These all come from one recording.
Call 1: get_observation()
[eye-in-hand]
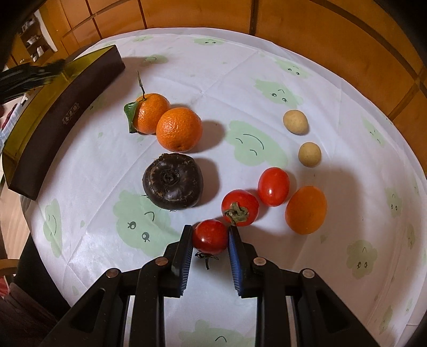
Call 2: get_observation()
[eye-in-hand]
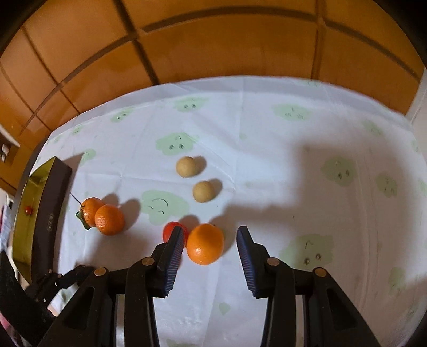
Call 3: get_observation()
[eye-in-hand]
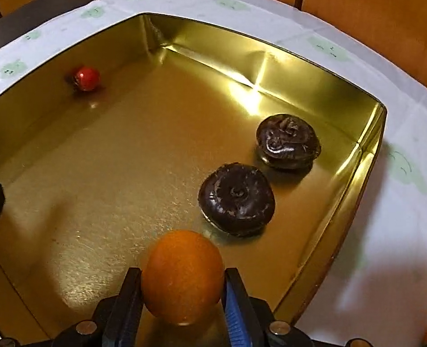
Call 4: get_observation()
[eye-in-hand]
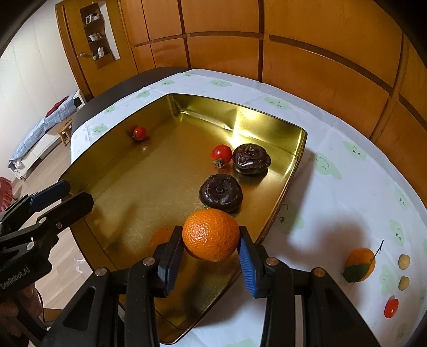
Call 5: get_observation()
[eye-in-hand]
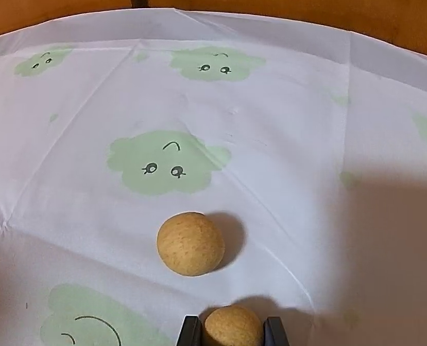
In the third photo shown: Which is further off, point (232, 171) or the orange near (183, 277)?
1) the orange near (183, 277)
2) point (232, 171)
2) point (232, 171)
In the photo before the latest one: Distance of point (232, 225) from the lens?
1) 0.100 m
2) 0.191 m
1) 0.100 m
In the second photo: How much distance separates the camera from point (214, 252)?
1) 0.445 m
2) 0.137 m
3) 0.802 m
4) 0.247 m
2) 0.137 m
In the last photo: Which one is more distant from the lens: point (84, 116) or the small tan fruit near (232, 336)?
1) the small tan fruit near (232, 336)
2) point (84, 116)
2) point (84, 116)
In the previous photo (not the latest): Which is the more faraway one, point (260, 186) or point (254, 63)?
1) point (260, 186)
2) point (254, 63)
2) point (254, 63)
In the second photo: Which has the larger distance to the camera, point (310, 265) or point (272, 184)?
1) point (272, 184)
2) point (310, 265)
1) point (272, 184)
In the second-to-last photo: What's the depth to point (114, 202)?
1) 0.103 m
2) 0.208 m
2) 0.208 m
